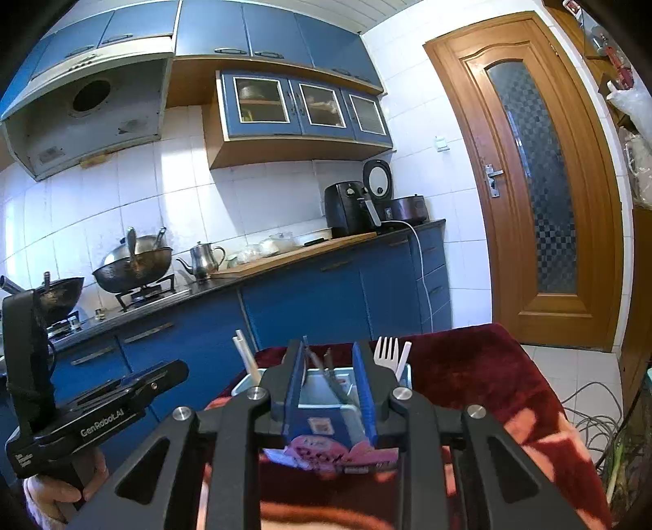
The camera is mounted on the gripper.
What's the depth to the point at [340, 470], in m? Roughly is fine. The point at [340, 470] sits about 0.22 meters away.
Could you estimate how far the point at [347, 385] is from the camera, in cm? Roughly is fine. Estimated at 26 centimeters.
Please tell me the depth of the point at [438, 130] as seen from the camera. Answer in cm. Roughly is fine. Depth: 117 centimeters.
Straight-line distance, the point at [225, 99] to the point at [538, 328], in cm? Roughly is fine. I get 194 centimeters.
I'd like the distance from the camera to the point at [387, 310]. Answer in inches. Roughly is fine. 43 inches from the camera.
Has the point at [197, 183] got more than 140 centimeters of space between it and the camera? No
